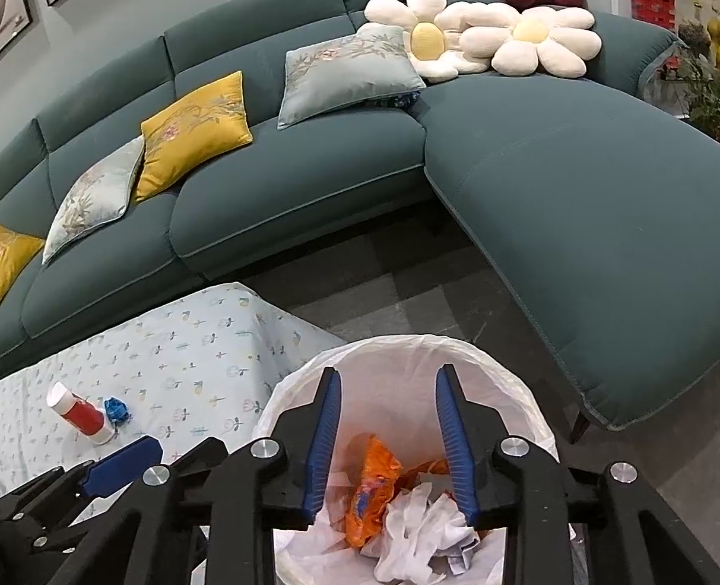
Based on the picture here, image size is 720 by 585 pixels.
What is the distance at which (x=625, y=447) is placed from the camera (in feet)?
1.855

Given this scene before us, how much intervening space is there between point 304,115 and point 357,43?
0.294 meters

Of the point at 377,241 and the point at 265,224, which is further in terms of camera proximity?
the point at 377,241

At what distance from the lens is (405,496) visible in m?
0.382

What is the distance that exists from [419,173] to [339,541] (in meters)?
0.809

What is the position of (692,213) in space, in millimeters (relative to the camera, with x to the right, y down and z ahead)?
(549, -132, 414)

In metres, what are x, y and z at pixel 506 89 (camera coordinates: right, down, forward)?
(0.397, -0.566, 0.850)

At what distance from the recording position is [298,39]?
1.120 meters

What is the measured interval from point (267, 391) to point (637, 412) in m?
0.450

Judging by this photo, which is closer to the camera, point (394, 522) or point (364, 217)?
point (394, 522)

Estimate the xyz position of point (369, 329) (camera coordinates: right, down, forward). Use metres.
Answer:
(0.024, 0.097, 0.953)

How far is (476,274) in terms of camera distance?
98.5 cm

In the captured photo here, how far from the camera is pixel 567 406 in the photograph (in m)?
0.672

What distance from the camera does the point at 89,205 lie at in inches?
35.45

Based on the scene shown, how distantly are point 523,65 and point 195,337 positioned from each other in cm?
113.9

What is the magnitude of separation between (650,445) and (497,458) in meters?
0.797

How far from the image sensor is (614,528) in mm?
50

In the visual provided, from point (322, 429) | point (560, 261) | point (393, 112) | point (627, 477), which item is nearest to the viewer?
point (627, 477)

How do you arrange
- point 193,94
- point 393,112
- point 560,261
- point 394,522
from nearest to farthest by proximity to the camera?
point 394,522, point 560,261, point 393,112, point 193,94

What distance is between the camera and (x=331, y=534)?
31.7cm

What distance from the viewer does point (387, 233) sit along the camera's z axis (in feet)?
3.924

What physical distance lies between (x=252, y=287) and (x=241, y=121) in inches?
20.66

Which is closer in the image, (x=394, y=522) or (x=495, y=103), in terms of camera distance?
(x=394, y=522)
